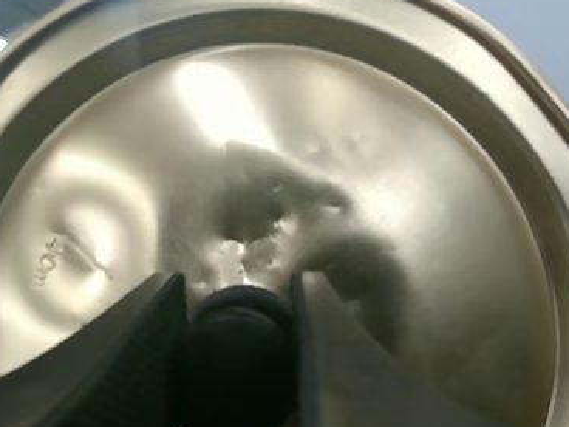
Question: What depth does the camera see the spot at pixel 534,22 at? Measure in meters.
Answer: Close to 0.375 meters.

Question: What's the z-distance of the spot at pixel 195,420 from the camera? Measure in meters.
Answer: Estimated at 0.119 meters.

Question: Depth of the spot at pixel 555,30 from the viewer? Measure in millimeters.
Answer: Somewhere near 377 millimeters.

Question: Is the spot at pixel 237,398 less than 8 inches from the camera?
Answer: Yes

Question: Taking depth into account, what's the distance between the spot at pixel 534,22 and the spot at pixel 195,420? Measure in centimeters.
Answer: It comes to 35.2 centimeters.

